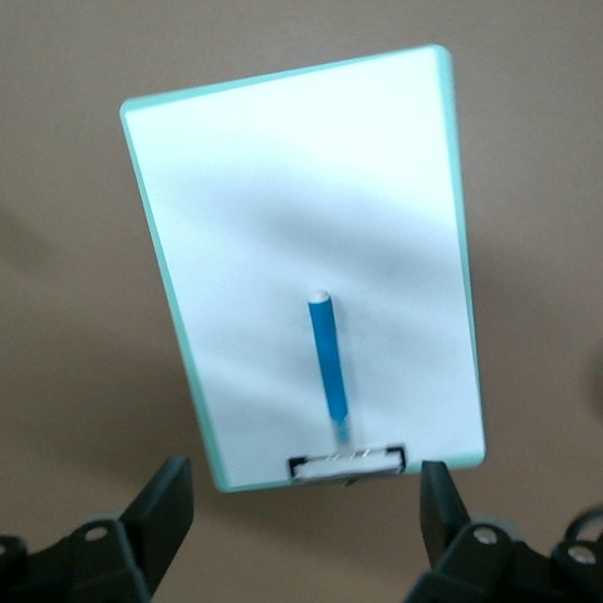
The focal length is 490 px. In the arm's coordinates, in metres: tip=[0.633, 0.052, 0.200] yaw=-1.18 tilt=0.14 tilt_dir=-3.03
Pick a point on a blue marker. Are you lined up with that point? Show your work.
Blue marker: at (320, 308)
Where the gripper would land: (334, 319)
Gap right in the picture ≈ -0.009 m
Gap up in the picture ≈ 0.009 m
Picture right, in the arm's axes = (cos(yaw), sin(yaw)) = (cos(-1.18), sin(-1.18)) = (0.381, -0.925)
Picture up, in the arm's axes = (-sin(yaw), cos(yaw)) = (0.925, 0.381)
Move = gap right · picture right + gap up · picture up = -0.009 · (0.381, -0.925) + 0.009 · (0.925, 0.381) = (0.005, 0.012) m
Goal = tip + move = (0.633, 0.052) + (0.005, 0.012) = (0.638, 0.064) m
Distance to move = √(0.005² + 0.012²) = 0.013 m
Lined up (within 0.02 m)? 0.013 < 0.02, so yes
